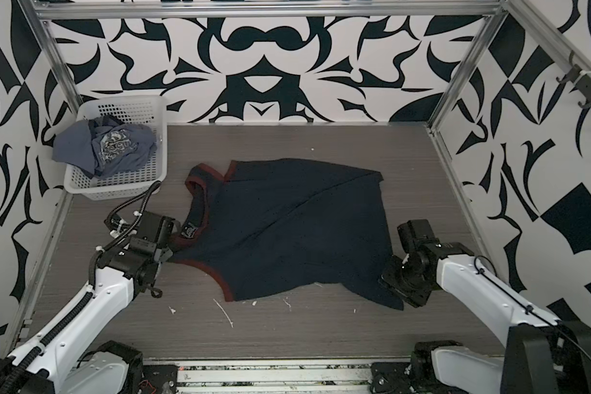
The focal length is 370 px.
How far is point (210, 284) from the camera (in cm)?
90.1
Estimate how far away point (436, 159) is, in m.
1.167
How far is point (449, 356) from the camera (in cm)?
61.3
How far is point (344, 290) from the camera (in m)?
0.871
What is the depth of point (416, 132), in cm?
124.9
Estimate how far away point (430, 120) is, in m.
1.272
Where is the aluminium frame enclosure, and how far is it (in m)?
(584, 83), 0.697 m
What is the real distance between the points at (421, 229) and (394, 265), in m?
0.134
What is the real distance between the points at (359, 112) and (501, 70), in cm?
41.0
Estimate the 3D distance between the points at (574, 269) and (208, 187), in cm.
78.8
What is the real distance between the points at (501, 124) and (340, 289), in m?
0.613
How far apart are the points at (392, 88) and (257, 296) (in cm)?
77.1
